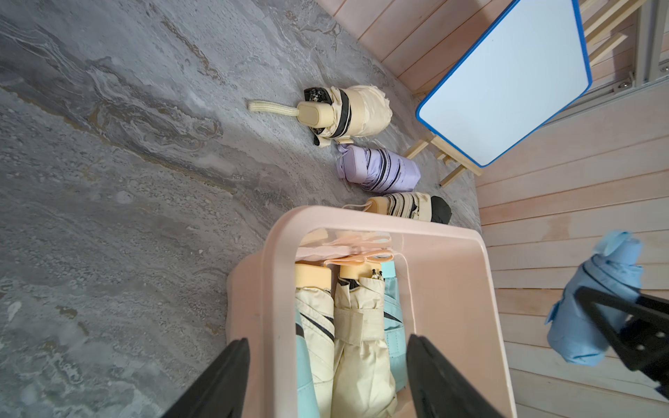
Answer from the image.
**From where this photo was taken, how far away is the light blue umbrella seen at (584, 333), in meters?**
0.274

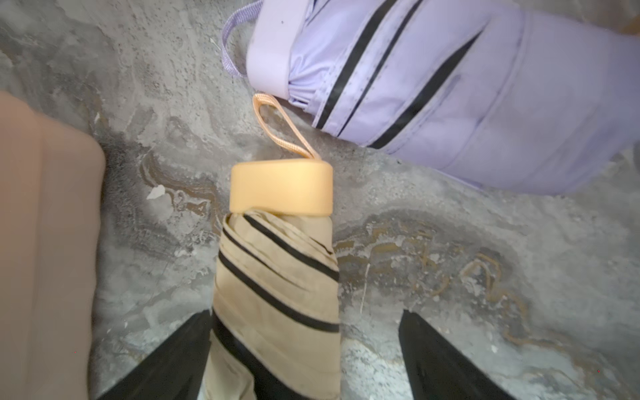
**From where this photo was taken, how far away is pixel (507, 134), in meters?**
0.086

